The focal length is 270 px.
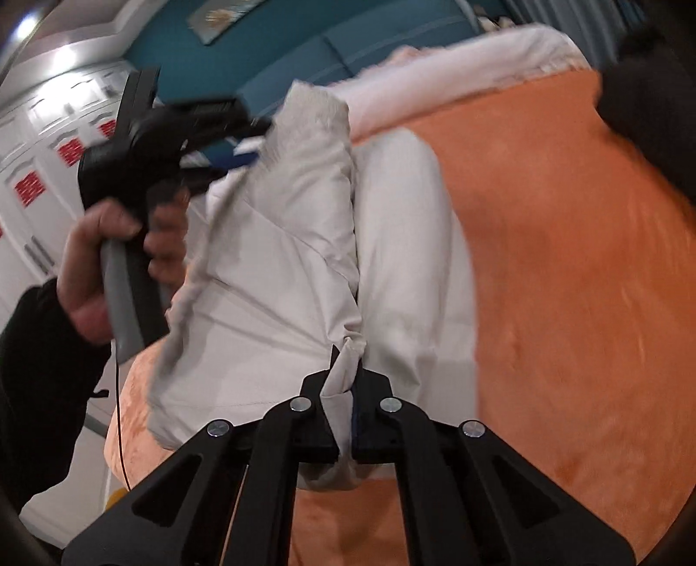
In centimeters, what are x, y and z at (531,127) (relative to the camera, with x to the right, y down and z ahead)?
(34.2, -28.8, 34.4)

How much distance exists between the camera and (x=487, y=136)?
403 millimetres

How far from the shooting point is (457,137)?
46.1 centimetres

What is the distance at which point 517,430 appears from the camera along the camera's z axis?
0.127 meters

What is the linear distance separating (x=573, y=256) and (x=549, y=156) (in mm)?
208

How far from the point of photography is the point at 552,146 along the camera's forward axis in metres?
0.281

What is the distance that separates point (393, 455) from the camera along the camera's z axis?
0.068 metres

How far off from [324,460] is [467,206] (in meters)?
0.322

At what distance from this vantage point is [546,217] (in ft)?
0.720

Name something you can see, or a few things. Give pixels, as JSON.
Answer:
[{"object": "garment", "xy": [296, 261]}]

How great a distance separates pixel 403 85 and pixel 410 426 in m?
0.870

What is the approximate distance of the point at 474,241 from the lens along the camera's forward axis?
0.260 meters

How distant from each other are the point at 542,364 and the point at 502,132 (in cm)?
44.6

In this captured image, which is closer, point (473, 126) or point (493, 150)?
point (493, 150)

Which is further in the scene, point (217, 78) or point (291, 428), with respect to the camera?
point (217, 78)

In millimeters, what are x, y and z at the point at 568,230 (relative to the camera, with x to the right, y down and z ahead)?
(218, -51, 193)

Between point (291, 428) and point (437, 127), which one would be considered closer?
point (291, 428)

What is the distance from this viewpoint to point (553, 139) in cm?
28.9
